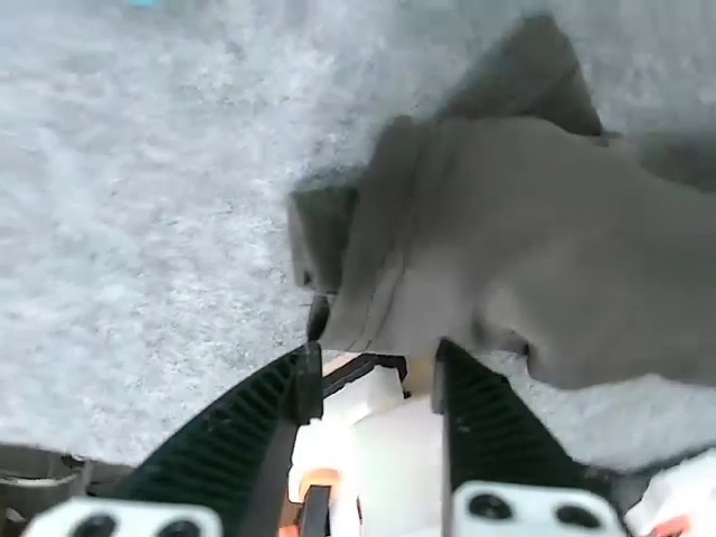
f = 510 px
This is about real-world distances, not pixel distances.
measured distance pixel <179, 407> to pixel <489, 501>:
180 millimetres
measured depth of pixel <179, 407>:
225 millimetres
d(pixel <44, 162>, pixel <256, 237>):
66 millimetres
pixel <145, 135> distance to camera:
147 millimetres
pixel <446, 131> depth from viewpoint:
148 millimetres
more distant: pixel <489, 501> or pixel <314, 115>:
pixel <314, 115>
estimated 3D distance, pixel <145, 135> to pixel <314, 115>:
49 millimetres
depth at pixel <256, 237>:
172 millimetres
